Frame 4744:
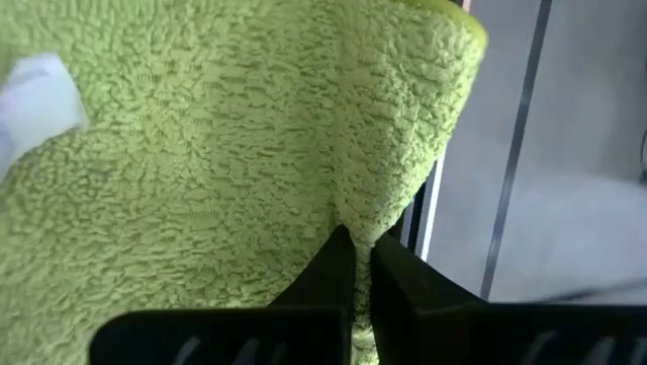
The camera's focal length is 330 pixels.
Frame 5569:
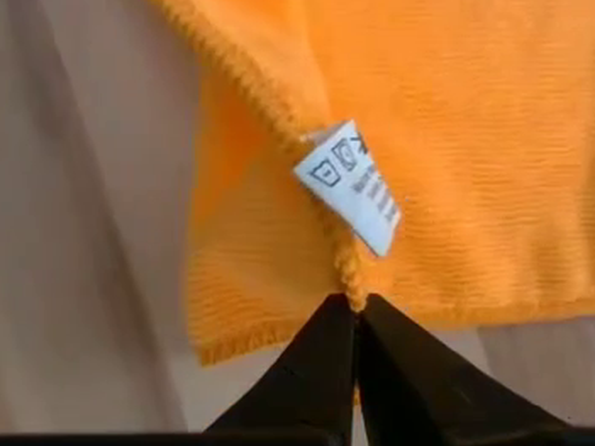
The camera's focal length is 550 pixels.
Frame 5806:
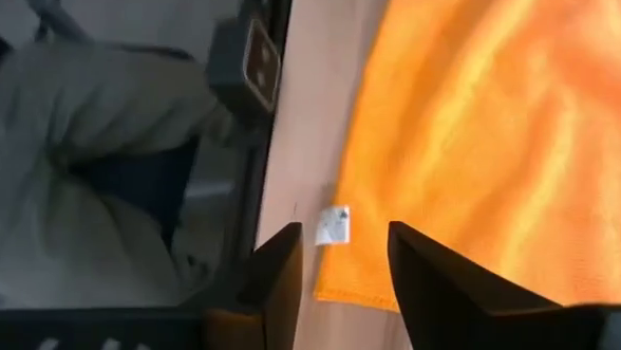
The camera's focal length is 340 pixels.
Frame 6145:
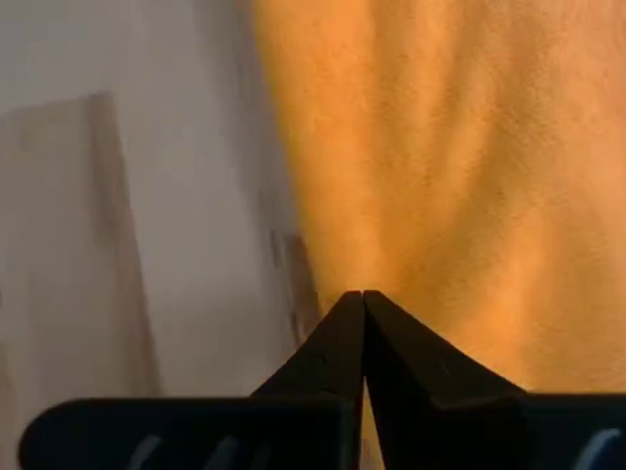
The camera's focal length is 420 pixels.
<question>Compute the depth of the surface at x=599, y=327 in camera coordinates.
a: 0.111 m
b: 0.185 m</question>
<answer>a</answer>
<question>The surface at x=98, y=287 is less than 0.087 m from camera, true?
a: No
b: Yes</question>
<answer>a</answer>
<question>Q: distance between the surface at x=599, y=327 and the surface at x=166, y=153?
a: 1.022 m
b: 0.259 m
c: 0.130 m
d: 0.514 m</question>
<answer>c</answer>
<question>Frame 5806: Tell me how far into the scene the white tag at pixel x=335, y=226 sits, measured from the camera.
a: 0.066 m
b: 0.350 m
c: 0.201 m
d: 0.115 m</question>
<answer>c</answer>
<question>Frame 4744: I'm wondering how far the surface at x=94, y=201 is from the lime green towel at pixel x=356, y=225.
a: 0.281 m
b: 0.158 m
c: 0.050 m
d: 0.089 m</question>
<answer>d</answer>
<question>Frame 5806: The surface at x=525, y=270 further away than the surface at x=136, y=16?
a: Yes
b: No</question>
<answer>b</answer>
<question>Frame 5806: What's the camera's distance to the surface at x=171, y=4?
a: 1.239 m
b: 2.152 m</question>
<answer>a</answer>
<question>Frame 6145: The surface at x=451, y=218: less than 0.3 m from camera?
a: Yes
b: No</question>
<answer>a</answer>
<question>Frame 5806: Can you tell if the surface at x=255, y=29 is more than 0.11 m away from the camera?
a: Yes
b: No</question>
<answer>a</answer>
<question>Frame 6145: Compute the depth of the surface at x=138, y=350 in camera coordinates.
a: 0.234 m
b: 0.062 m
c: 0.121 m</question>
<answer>c</answer>
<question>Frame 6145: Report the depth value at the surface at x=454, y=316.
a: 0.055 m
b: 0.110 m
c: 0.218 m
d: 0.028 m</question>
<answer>b</answer>
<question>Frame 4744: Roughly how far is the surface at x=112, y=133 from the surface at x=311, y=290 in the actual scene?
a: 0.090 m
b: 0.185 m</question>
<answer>a</answer>
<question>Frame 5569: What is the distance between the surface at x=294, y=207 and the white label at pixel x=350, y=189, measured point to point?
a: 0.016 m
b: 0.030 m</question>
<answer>a</answer>
